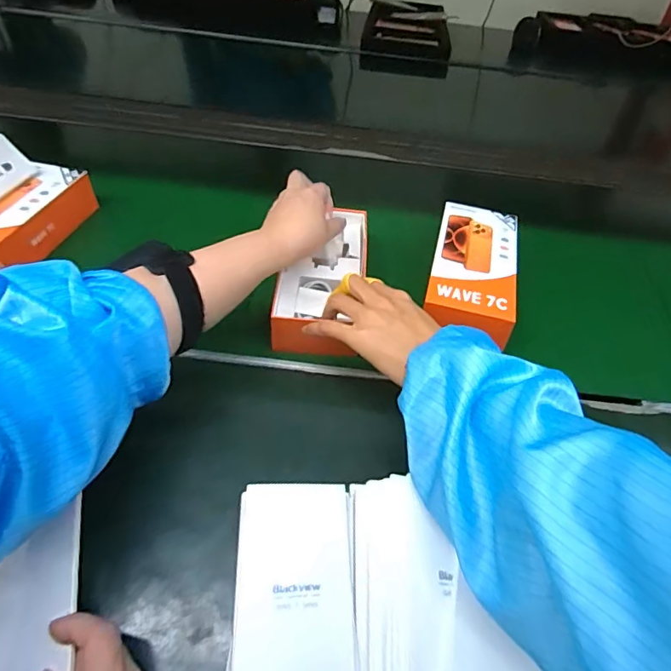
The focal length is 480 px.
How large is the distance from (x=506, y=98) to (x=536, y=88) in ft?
0.264

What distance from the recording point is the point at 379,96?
3.998 feet

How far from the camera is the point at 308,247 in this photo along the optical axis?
0.465 meters

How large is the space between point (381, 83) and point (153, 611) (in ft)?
3.790

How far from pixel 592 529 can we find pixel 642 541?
0.070 feet

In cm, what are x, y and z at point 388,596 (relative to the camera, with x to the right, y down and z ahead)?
(3.7, 15.7, 33.5)

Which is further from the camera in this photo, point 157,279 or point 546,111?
point 546,111

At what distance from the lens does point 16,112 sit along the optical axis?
2.551ft

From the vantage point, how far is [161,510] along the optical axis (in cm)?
39.9

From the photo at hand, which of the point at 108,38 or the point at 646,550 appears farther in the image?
the point at 108,38

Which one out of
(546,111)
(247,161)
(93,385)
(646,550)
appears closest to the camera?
(646,550)

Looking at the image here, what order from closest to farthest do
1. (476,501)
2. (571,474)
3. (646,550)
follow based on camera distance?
(646,550) < (571,474) < (476,501)

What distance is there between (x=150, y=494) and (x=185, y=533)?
3.9 centimetres

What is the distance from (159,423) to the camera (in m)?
0.438

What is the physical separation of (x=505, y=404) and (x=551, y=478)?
0.065 meters

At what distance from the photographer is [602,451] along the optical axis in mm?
217

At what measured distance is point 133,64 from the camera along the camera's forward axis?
1.210 meters

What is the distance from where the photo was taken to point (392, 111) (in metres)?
1.259

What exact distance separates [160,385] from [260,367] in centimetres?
12.4

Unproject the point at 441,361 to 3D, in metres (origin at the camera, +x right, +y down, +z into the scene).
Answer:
(0.071, 0.013, 0.312)

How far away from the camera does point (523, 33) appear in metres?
1.088

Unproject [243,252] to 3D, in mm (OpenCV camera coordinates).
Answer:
(-78, -78, 422)

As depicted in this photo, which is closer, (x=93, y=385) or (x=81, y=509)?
(x=93, y=385)
